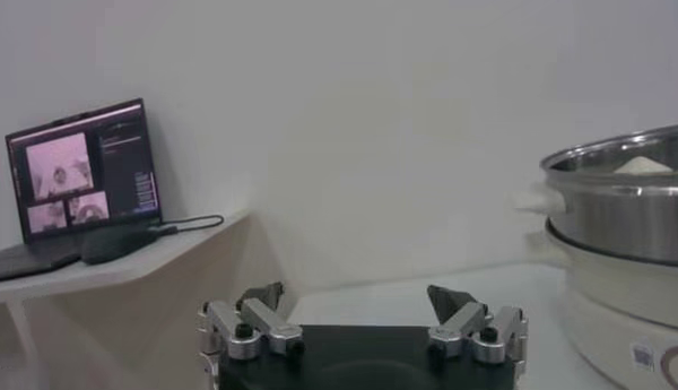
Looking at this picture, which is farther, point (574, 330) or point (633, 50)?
point (633, 50)

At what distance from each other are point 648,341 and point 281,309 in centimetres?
60.6

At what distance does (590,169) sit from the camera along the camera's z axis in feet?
1.528

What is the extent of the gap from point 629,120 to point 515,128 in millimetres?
181

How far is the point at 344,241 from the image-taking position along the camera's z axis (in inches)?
29.36

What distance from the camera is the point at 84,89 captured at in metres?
0.814

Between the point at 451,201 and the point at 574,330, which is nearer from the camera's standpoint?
the point at 574,330

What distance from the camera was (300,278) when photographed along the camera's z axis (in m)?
0.776

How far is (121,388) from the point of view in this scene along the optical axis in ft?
2.943

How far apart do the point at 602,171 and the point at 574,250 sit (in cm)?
16.6

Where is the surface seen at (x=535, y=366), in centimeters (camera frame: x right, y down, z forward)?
(22.3, 19.5, 41.6)

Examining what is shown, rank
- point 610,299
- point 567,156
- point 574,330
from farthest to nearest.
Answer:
point 567,156 → point 574,330 → point 610,299

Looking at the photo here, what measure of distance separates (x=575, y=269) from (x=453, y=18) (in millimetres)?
471

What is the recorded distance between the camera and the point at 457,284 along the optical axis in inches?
25.94

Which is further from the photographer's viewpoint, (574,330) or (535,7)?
(535,7)

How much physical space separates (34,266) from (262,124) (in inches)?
17.01

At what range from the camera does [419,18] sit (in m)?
0.659

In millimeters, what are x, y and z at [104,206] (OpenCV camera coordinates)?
(-498, 24, 787)

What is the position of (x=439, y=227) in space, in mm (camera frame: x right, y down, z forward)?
(190, 62, 705)

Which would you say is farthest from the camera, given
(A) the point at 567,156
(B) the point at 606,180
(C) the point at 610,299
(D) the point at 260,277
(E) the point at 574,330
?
(D) the point at 260,277

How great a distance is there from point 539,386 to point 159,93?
32.34 inches

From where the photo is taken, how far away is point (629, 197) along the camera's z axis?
0.299m

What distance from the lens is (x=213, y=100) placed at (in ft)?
2.490
